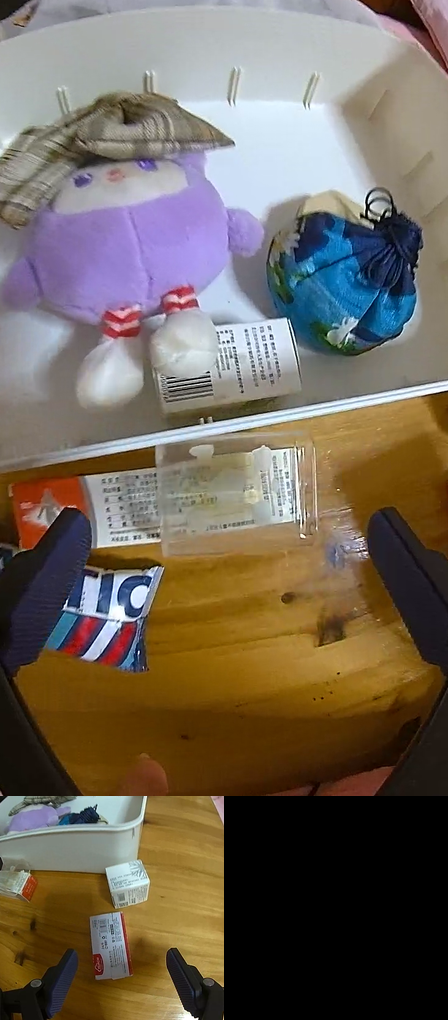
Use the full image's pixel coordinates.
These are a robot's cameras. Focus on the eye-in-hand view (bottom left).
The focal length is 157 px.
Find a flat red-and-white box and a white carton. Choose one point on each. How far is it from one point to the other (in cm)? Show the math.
Flat red-and-white box: pixel (110, 946), depth ≈ 15.0 cm
White carton: pixel (127, 884), depth ≈ 14.9 cm
Offset across the image ≈ 6.3 cm
Depth offset = 15.0 - 14.9 = 0.1 cm
Straight-line distance = √(offset across the image² + depth offset²) = √(6.3² + 0.1²) = 6.3 cm
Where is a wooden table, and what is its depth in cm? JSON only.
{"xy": [184, 882], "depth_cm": 18.4}
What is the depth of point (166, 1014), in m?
0.128
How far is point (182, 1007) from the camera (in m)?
0.129
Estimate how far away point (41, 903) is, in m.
0.189
